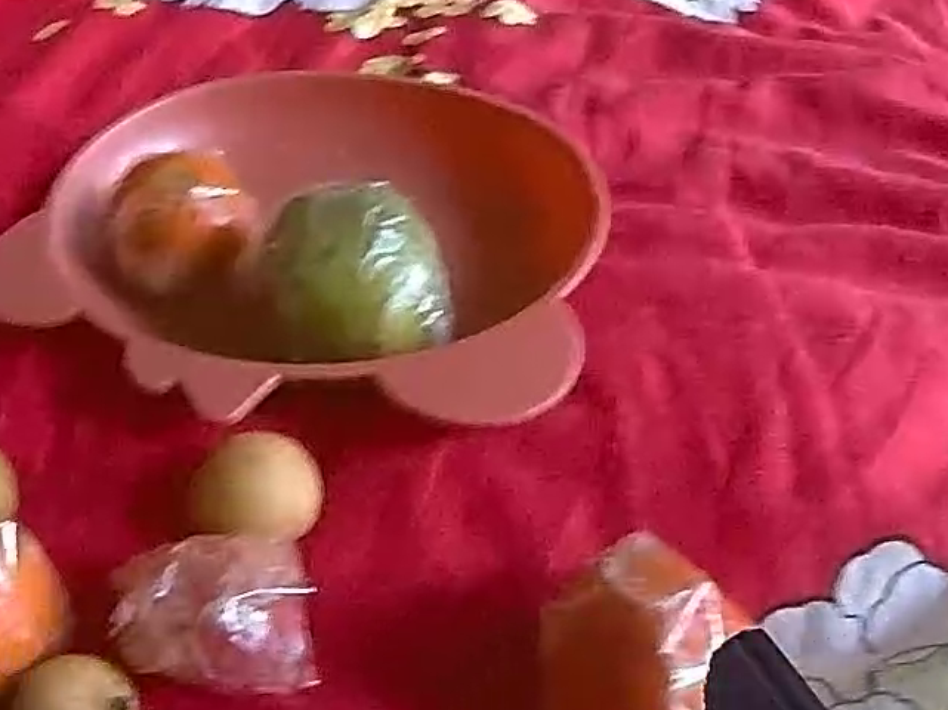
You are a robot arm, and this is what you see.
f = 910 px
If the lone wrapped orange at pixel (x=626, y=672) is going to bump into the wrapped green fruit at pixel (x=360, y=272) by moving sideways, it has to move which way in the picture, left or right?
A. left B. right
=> A.
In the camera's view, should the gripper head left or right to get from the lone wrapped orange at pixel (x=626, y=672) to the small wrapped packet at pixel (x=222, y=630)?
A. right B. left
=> B.
